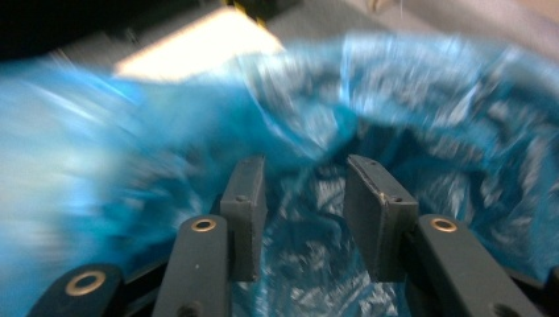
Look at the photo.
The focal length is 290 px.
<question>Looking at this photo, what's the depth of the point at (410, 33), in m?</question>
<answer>About 1.493 m from the camera.</answer>
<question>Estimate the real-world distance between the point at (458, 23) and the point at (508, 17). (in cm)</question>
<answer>Best guess: 31.5 cm.</answer>
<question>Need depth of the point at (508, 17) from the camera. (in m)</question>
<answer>Around 1.598 m.</answer>
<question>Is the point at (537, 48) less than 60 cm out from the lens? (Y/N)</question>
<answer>N</answer>
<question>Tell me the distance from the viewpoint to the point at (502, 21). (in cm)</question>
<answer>The depth is 158.3 cm.</answer>
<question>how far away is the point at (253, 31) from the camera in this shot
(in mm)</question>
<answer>It's roughly 509 mm from the lens.</answer>
